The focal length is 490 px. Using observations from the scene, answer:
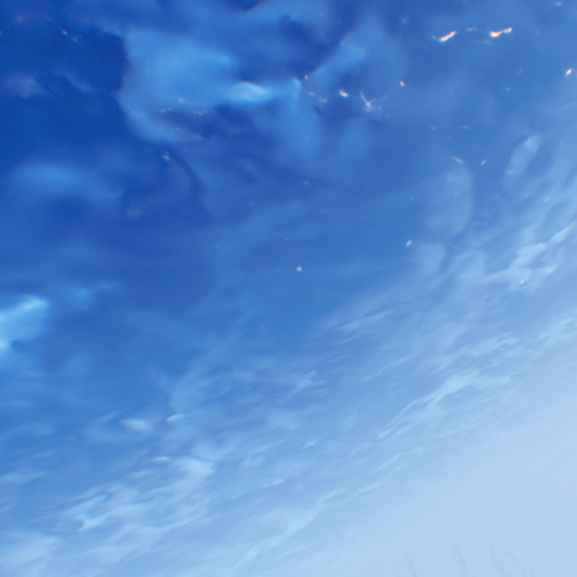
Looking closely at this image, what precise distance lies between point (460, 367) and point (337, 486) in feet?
39.8

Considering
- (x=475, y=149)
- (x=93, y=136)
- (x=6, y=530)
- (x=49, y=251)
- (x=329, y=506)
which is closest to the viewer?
(x=93, y=136)

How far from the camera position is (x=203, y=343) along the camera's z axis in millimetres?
12500

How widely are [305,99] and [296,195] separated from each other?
1.99 m

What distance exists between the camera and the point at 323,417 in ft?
63.5

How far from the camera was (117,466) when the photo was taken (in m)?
15.7

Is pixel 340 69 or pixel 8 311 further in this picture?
pixel 8 311

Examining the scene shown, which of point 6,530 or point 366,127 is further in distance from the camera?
point 6,530

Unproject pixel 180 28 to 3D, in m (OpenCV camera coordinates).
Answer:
(-1.35, -3.41, 7.04)

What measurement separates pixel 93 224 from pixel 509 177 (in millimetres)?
9565

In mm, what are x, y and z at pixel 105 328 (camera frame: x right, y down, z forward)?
(-3720, 887, 10822)

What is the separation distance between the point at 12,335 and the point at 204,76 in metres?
6.15

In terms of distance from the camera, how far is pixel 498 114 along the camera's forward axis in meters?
10.3

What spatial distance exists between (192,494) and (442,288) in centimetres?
1310

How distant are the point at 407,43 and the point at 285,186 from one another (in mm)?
3253

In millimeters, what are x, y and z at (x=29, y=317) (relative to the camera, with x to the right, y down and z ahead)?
(-4718, 601, 9869)

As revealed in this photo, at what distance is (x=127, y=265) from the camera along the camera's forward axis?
9.76 m

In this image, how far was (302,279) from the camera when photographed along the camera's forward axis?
12.0 metres

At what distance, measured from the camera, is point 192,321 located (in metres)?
11.7

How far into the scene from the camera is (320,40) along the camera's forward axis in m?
7.77

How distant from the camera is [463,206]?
12.2 meters

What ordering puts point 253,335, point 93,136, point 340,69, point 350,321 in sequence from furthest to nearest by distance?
point 350,321 > point 253,335 > point 340,69 > point 93,136

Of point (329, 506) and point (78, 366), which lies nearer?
point (78, 366)
